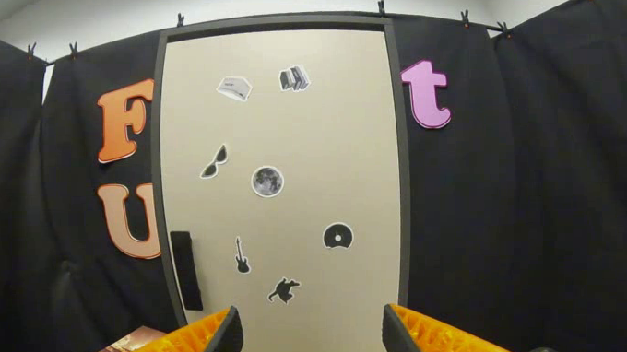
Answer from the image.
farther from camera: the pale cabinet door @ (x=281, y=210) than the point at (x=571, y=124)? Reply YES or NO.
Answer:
NO
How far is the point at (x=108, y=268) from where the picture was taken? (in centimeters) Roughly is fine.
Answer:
95 cm
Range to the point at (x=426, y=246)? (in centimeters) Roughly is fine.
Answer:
108 cm
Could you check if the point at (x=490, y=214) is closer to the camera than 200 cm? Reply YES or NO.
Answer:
YES
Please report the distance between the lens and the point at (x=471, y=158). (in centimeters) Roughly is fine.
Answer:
110 cm
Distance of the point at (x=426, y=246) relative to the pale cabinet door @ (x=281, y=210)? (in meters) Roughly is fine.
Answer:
0.85 m
